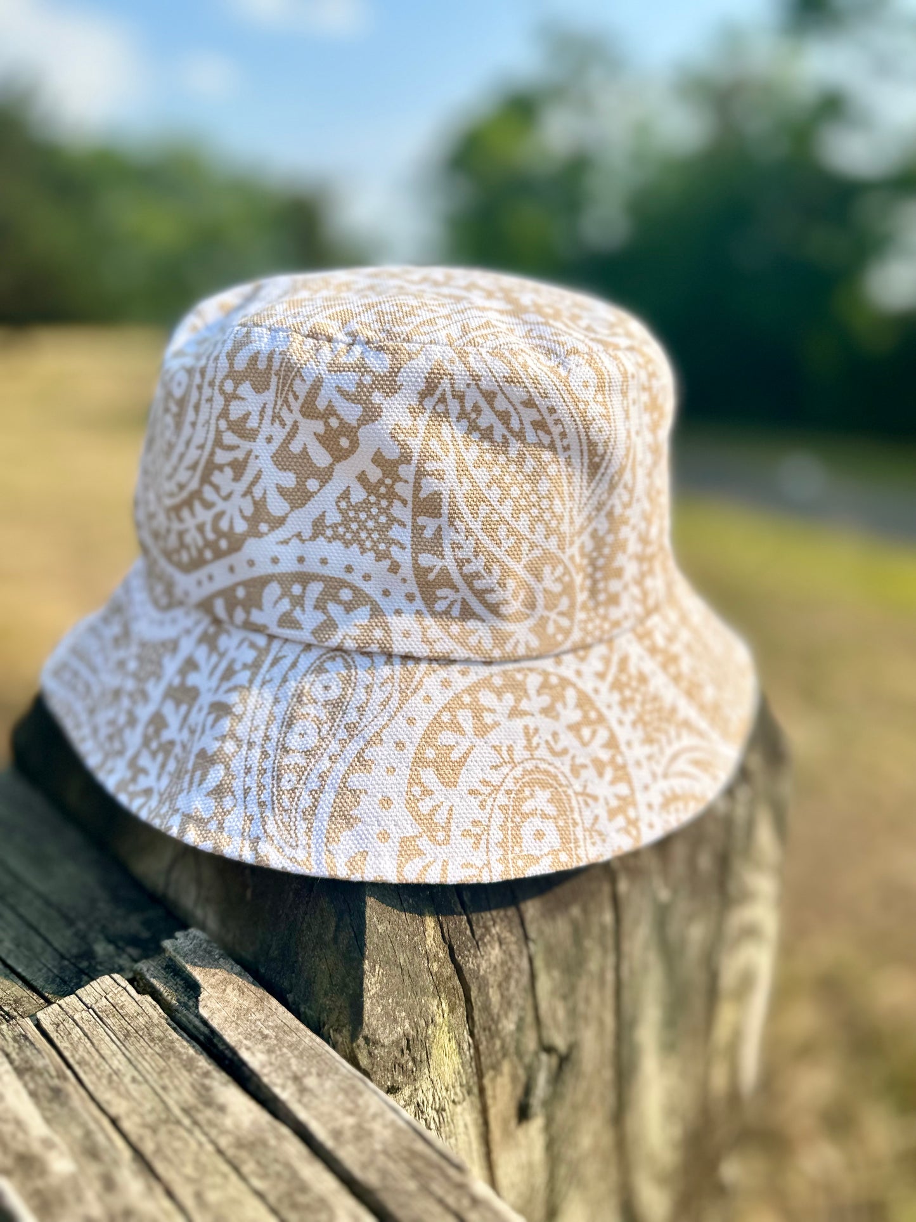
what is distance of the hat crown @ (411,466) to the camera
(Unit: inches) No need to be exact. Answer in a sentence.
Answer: The z-distance from the camera to the hat crown @ (411,466) is 19in.
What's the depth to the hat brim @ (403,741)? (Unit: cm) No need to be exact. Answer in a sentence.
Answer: Along the camera's viewing axis, the hat brim @ (403,741) is 47cm out.
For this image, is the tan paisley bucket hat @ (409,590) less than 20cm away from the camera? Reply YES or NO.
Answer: NO
